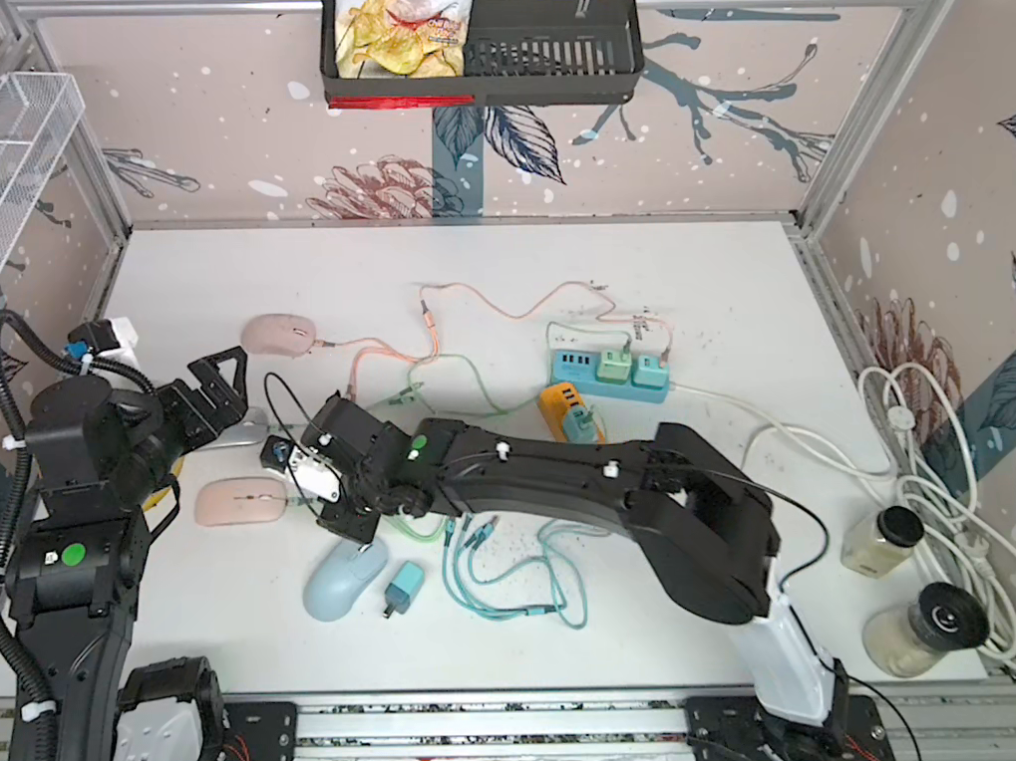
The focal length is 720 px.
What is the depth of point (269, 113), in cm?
112.6
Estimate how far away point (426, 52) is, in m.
0.88
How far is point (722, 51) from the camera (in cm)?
104.5
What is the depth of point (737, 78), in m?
1.09
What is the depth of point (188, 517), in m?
0.90
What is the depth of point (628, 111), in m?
1.13
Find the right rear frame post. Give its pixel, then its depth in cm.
(879, 94), 106.3 cm
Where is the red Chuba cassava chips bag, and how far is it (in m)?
(404, 39), 0.884 m
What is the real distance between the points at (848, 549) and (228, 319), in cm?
88.1
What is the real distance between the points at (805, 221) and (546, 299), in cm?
50.3
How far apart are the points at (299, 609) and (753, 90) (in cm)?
95.9
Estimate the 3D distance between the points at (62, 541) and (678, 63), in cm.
97.2
